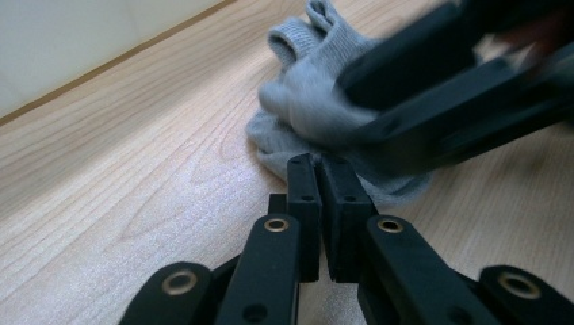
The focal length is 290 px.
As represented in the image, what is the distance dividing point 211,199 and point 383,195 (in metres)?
0.063

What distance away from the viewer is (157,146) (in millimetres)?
123

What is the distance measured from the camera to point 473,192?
0.408 feet

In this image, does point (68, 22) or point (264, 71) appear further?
point (264, 71)

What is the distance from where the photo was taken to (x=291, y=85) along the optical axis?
100mm

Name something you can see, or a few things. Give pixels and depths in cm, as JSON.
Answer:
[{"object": "grey knitted cloth", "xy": [298, 102], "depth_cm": 9.5}]

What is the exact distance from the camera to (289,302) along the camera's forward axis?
4.8cm

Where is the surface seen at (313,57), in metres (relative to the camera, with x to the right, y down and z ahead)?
(0.009, -0.038, 0.106)

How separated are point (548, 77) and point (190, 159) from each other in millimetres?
115

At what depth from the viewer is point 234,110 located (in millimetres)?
138

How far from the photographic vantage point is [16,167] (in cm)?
11.3

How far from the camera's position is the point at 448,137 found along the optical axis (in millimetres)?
78

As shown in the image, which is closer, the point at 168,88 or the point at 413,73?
the point at 413,73

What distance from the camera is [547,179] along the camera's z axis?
0.433 ft

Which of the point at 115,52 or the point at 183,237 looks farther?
the point at 115,52

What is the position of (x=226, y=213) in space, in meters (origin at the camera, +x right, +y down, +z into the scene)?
(-0.023, 0.019, 0.110)

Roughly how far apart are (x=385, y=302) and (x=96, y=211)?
0.101 m
